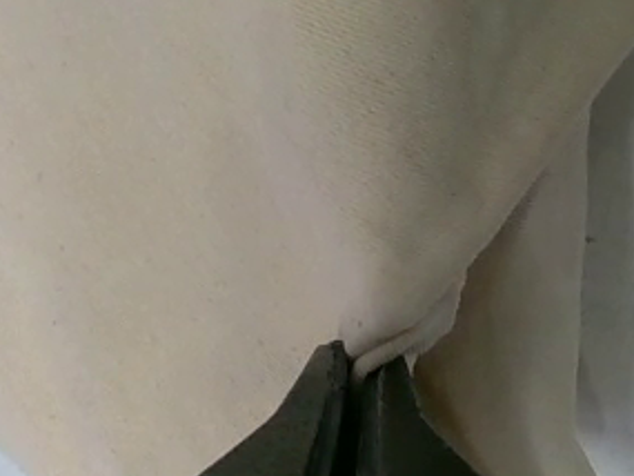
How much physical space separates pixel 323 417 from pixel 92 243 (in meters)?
0.171

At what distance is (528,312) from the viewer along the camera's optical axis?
0.186 metres

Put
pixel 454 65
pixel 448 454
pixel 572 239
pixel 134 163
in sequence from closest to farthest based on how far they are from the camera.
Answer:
pixel 448 454 → pixel 454 65 → pixel 572 239 → pixel 134 163

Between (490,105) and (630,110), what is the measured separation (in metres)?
0.059

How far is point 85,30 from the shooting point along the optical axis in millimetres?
241

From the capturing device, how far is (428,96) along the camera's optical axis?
0.146m

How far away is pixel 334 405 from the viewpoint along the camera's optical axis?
0.373ft

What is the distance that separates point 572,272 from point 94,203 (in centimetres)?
13.8

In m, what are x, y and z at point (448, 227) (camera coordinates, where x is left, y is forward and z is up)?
(-0.022, 0.148, 0.002)

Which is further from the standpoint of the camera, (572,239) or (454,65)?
(572,239)

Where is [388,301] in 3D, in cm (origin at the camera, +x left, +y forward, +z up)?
(-1.2, 14.4, -1.1)

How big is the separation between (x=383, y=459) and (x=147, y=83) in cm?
16.0

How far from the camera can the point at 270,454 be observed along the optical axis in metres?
0.096

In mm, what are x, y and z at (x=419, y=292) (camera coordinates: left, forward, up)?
(-17, 145, -9)

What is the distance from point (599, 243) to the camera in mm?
206

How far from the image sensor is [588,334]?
0.708ft

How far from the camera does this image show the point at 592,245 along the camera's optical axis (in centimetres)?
20.7

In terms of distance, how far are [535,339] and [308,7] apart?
86mm

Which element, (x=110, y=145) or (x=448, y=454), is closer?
(x=448, y=454)

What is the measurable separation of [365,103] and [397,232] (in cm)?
2.2

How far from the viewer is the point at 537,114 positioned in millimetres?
152

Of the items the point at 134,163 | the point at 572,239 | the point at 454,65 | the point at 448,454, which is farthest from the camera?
the point at 134,163

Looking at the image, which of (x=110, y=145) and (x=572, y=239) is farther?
(x=110, y=145)
